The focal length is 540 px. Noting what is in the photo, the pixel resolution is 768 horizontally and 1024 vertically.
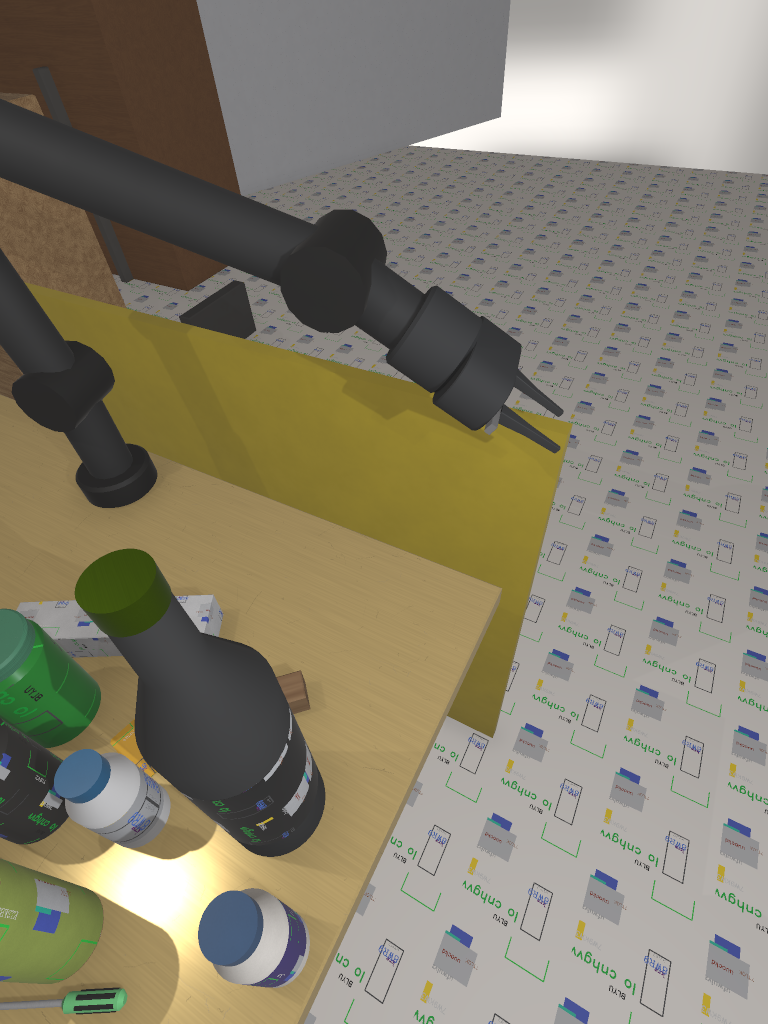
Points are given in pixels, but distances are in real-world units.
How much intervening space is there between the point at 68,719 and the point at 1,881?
0.17 metres

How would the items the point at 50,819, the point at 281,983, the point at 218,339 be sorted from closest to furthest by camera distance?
1. the point at 281,983
2. the point at 50,819
3. the point at 218,339

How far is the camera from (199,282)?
2739 mm

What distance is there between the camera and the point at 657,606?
133.9 cm

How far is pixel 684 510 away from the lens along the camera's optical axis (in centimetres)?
154.4

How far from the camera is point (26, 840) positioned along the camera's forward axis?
404 millimetres

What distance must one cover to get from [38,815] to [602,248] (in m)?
3.15

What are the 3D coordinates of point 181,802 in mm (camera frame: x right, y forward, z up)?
(-161, 429, -232)

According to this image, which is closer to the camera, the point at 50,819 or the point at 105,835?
the point at 105,835

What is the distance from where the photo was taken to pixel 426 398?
0.59 metres

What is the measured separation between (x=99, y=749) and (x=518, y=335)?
2160mm

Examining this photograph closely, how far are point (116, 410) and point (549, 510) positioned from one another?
0.78 meters

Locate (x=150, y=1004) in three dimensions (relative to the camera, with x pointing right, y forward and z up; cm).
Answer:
(-15.1, 34.9, -31.9)

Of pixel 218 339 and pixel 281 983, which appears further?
pixel 218 339

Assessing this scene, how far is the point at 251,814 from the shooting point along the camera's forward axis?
31.9 cm

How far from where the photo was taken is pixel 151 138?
2.27 metres

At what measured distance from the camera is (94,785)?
0.34 m

